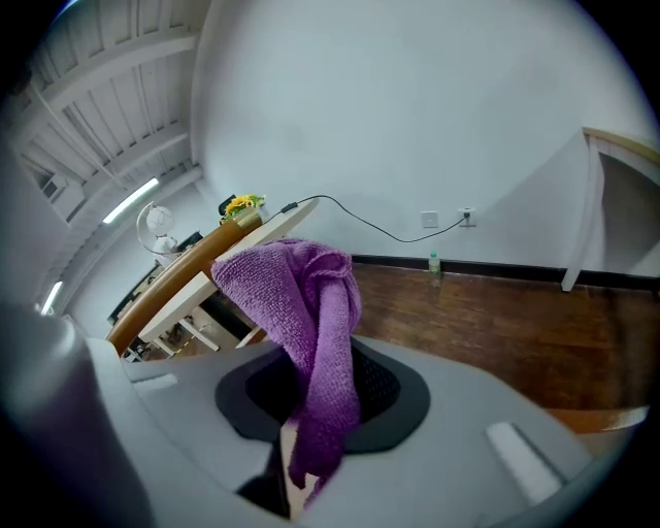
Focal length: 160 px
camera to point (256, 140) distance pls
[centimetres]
roughly 111 centimetres

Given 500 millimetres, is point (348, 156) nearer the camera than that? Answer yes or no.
no

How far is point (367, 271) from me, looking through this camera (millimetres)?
roughly 1160 millimetres

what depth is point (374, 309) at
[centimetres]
roughly 87 centimetres

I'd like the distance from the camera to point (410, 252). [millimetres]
roughly 919 millimetres

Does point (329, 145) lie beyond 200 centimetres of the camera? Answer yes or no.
no

